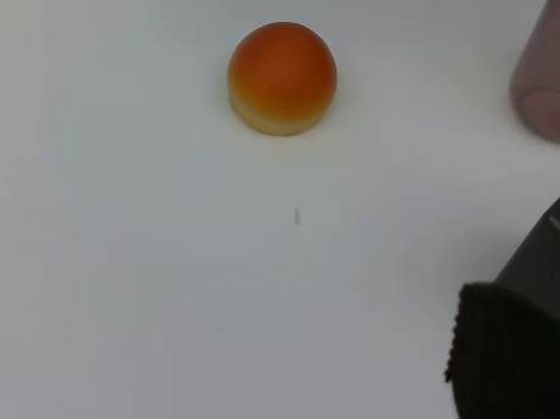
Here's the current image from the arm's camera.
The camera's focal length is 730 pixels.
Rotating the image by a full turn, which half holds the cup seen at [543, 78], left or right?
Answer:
Right.
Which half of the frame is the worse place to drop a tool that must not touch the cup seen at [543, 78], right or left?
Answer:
Right.
